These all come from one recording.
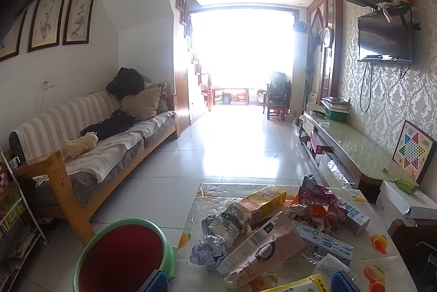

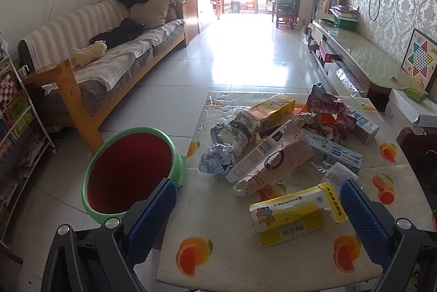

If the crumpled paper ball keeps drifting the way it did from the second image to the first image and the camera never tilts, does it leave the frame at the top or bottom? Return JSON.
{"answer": "bottom"}
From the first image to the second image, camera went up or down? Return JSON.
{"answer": "down"}
